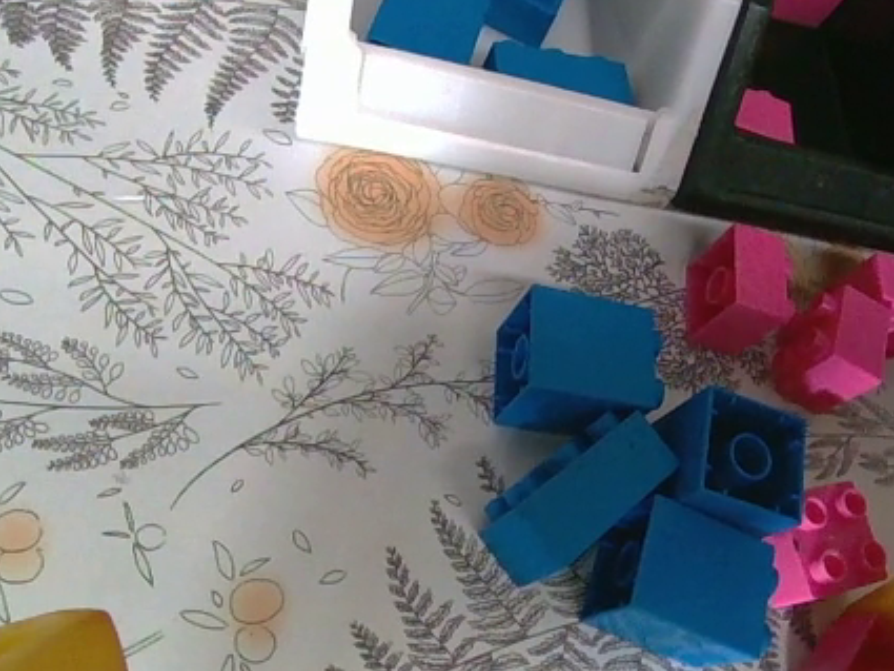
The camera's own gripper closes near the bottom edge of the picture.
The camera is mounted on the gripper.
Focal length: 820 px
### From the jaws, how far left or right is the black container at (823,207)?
Maybe 10.5 centimetres right.

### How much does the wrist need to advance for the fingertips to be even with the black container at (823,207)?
Estimated 20.8 centimetres.

